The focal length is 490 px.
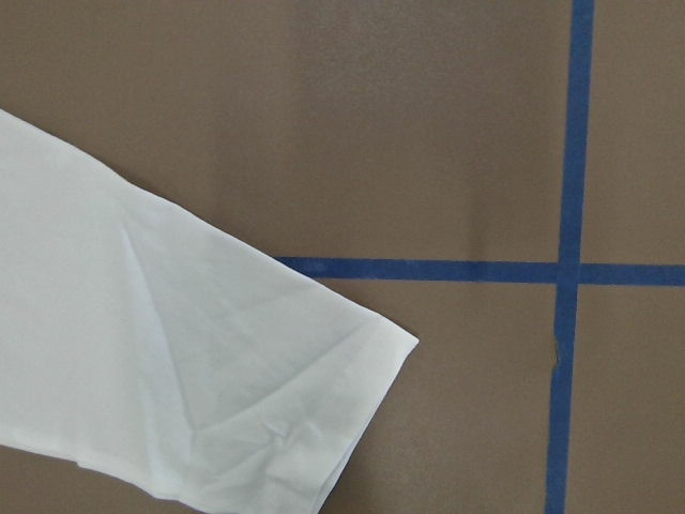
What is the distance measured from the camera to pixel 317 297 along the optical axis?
9.48 inches

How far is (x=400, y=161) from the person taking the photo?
23.5 cm

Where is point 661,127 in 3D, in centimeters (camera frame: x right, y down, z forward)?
(14.6, -5.9, 22.7)

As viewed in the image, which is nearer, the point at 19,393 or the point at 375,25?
the point at 375,25

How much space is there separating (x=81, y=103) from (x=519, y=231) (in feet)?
0.726

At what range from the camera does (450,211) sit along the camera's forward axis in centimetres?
23.6

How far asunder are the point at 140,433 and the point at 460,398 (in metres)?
0.162

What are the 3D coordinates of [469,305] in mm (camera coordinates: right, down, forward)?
(60, 24, 238)

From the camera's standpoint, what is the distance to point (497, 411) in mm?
242

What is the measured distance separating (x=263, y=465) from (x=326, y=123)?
0.561ft

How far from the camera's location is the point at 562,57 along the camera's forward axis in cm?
22.7

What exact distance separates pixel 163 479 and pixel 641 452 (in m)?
0.237

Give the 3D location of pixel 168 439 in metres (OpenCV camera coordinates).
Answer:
(-0.089, 0.093, 0.250)

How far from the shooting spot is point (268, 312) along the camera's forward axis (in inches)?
9.57

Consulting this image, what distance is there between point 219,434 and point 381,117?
17.5cm

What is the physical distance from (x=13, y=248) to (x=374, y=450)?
208mm

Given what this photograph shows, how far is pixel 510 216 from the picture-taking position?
23.4 centimetres

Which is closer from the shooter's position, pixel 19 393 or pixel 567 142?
pixel 567 142

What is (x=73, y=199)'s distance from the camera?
24.5 centimetres

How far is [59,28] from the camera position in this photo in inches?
9.47
